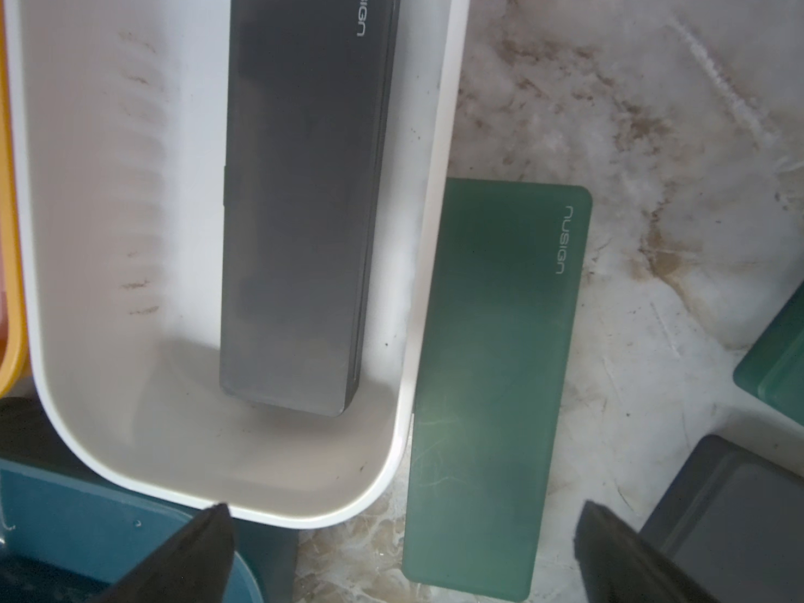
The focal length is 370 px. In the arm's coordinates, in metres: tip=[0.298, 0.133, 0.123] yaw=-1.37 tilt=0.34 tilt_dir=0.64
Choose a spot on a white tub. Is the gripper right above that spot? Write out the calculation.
White tub: pixel (117, 61)
Spot straight below the gripper: (435, 401)
Offset right in the image ≈ -0.146 m
Offset up in the image ≈ 0.145 m
Image right, in the arm's axes = (cos(yaw), sin(yaw)) = (cos(-1.37), sin(-1.37)) = (0.199, -0.980)
Image up, in the arm's axes = (-sin(yaw), cos(yaw)) = (0.980, 0.199)
Move = offset right × image right + offset up × image up = -0.146 × (0.199, -0.980) + 0.145 × (0.980, 0.199) = (0.113, 0.172) m
Target = tip + move = (0.298, 0.133) + (0.113, 0.172) = (0.411, 0.305) m
Distance to move = √(0.113² + 0.172²) = 0.206 m
Lined up (within 0.02 m)? 0.206 ≥ 0.02, so no
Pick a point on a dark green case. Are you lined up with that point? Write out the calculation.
Dark green case: pixel (513, 229)
Spot straight below the gripper: (435, 401)
Offset right in the image ≈ 0.033 m
Offset up in the image ≈ 0.076 m
Image right, in the arm's axes = (cos(yaw), sin(yaw)) = (cos(-1.37), sin(-1.37)) = (0.199, -0.980)
Image up, in the arm's axes = (-sin(yaw), cos(yaw)) = (0.980, 0.199)
Move = offset right × image right + offset up × image up = 0.033 × (0.199, -0.980) + 0.076 × (0.980, 0.199) = (0.081, -0.017) m
Target = tip + move = (0.298, 0.133) + (0.081, -0.017) = (0.379, 0.116) m
Distance to move = √(0.081² + (-0.017)²) = 0.083 m
Lined up (within 0.02 m)? 0.083 ≥ 0.02, so no
